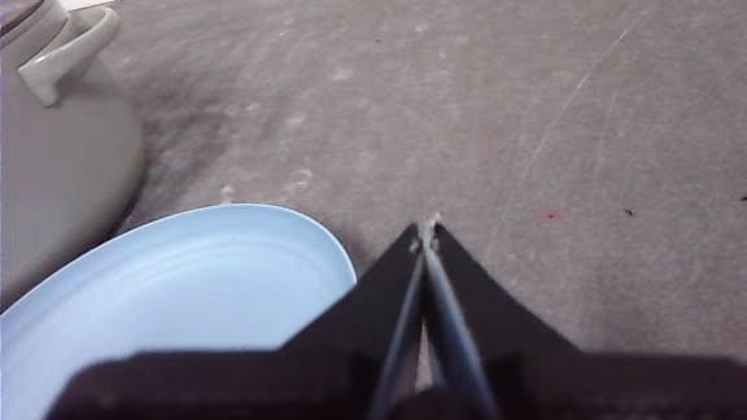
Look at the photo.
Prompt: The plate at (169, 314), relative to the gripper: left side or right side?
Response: left

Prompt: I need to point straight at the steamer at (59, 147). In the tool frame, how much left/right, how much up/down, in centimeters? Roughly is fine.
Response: left: 19, down: 5

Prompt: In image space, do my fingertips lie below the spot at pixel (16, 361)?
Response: no

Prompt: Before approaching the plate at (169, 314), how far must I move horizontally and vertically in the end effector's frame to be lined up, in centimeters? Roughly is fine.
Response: left: 13, down: 12

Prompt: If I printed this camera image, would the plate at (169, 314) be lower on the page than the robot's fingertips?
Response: yes

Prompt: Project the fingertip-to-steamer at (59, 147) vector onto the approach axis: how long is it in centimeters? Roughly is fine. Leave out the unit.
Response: 17

